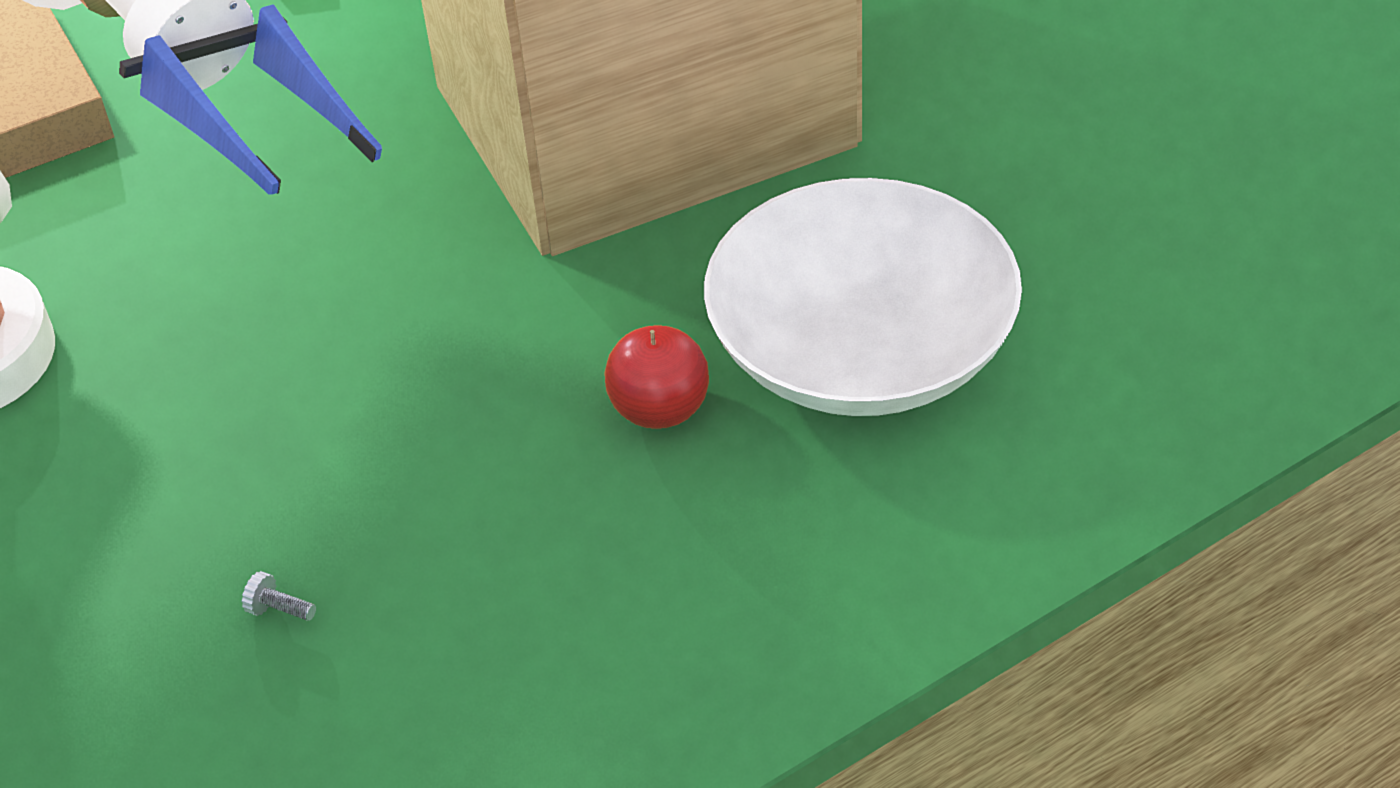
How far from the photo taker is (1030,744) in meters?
1.88

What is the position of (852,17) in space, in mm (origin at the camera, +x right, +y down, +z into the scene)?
(97, -238, 1391)

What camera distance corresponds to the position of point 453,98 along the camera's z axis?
1502 millimetres

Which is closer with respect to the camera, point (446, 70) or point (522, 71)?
point (522, 71)

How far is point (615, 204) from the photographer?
141.0 centimetres

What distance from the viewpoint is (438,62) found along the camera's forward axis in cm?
150.5

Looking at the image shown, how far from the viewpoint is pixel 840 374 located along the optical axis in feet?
4.35

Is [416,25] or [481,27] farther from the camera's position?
[416,25]

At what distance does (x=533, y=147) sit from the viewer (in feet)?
4.44

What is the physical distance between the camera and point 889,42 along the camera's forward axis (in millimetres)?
1545

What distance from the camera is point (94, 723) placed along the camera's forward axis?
1189 mm

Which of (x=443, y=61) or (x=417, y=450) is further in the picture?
(x=443, y=61)

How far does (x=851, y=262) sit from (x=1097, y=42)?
288 mm

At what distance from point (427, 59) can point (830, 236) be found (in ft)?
1.18

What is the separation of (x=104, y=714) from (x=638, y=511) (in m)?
0.32

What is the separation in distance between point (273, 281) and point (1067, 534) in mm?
535

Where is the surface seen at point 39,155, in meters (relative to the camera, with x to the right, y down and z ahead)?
(-0.451, -0.163, 1.500)

